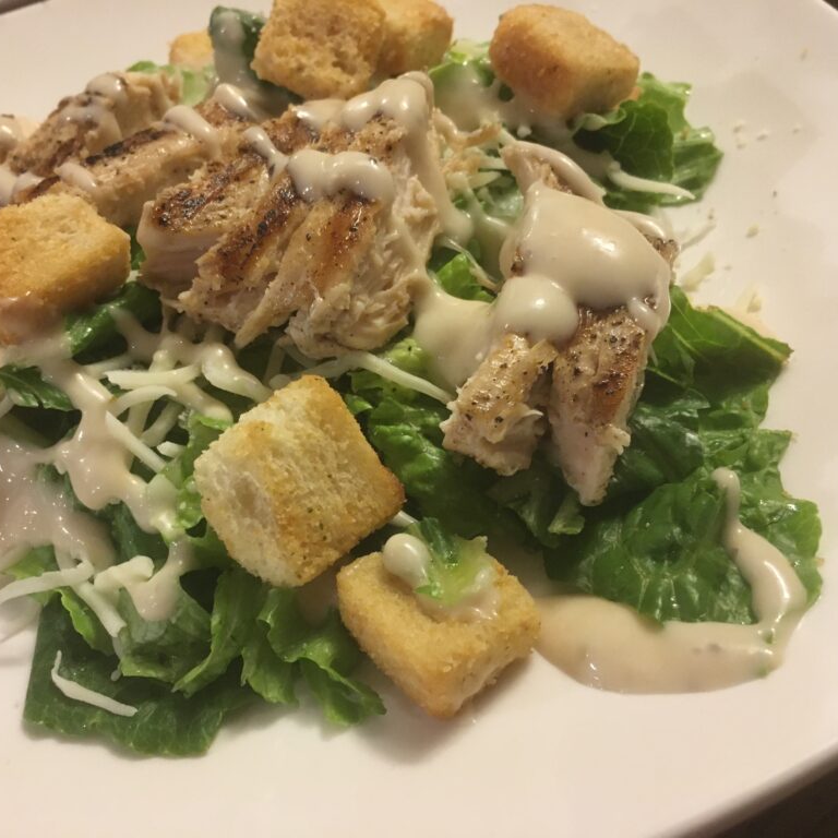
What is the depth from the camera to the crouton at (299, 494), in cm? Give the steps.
Opposite edges: (218, 538), (364, 437)
True size across the line of sight ≈ 3.3 cm
Size in pixels = √((364 − 218)² + (538 − 437)²) = 178 px
Focal length ≈ 940 px
Distance from the camera = focal length × true size / size in pixels = 940 × 3.3 / 178 = 17.4 cm
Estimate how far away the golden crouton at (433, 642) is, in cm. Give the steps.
Opposite edges: (341, 619), (539, 619)
True size across the line of sight ≈ 3.7 cm
Size in pixels = 539 − 341 = 198 px
Distance from the camera = focal length × true size / size in pixels = 940 × 3.7 / 198 = 17.6 cm
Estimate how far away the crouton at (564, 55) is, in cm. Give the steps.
Opposite edges: (491, 62), (639, 62)
True size across the line of sight ≈ 3.9 cm
Size in pixels = 639 − 491 = 148 px
Distance from the camera = focal length × true size / size in pixels = 940 × 3.9 / 148 = 24.8 cm
